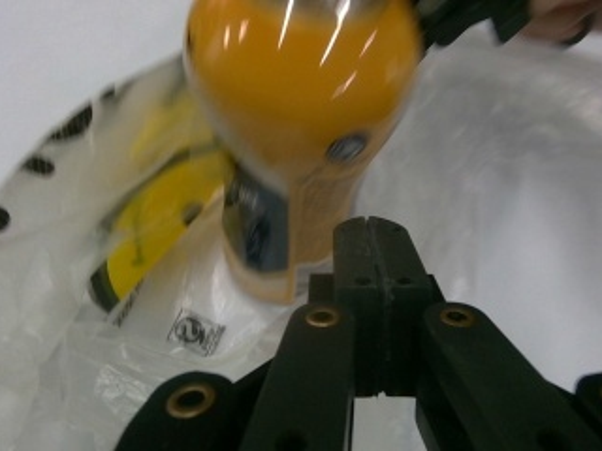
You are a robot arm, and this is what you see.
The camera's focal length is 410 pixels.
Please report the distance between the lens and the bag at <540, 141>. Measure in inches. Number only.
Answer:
9.8
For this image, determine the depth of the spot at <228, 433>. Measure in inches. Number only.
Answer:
2.1
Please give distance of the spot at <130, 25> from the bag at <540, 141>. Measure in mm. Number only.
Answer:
276
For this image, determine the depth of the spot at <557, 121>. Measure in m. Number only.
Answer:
0.258
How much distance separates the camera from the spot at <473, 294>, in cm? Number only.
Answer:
19.6
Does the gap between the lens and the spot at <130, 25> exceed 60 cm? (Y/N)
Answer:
N.
